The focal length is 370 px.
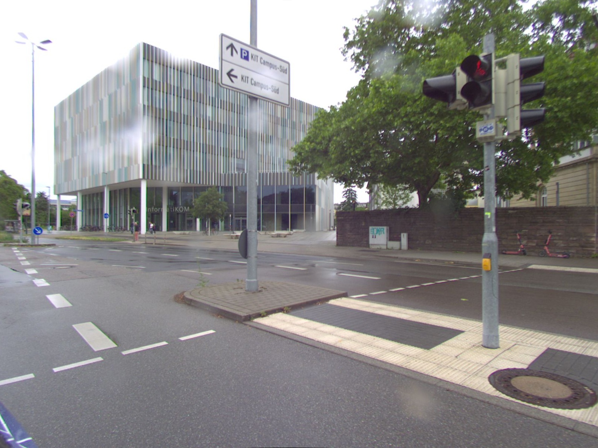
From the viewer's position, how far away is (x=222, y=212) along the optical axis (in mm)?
45203

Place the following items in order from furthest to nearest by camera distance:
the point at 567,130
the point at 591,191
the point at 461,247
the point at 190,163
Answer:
the point at 190,163 → the point at 591,191 → the point at 461,247 → the point at 567,130

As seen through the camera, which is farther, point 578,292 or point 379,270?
point 578,292

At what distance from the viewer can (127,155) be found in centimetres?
5777

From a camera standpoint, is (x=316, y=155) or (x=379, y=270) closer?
(x=379, y=270)

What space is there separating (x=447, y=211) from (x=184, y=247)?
758 inches

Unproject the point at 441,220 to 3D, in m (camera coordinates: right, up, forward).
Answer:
(7.90, 0.17, 20.86)

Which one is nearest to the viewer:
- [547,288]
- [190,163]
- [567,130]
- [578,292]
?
[547,288]

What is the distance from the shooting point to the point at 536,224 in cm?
1811

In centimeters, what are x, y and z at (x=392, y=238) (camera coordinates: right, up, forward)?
(563, -83, 2270)

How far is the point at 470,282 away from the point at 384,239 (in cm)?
1311

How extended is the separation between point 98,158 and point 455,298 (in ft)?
213

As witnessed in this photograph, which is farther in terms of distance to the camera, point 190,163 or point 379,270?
point 190,163

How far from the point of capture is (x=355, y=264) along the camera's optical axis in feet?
50.0

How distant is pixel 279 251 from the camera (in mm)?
23928

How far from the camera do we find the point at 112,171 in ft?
202

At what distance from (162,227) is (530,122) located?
67185 millimetres

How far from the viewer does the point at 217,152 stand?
65.1 metres

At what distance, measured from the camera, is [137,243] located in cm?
3580

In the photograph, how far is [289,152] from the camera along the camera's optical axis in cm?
7838

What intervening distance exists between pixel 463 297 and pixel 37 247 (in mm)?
27646

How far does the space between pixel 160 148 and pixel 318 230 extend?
3010 cm

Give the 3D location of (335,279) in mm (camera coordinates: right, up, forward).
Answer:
(968, -1425, 9958)
